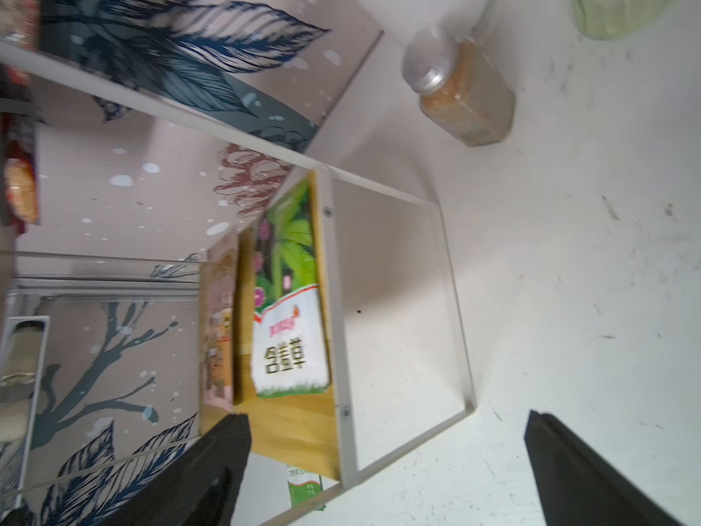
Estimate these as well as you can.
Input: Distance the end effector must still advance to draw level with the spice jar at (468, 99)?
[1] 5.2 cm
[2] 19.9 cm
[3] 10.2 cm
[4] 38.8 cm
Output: [2] 19.9 cm
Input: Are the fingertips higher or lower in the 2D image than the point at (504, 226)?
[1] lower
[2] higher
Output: [1] lower
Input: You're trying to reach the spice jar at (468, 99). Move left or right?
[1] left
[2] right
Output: [2] right
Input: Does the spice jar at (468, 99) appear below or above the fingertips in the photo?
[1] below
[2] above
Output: [2] above
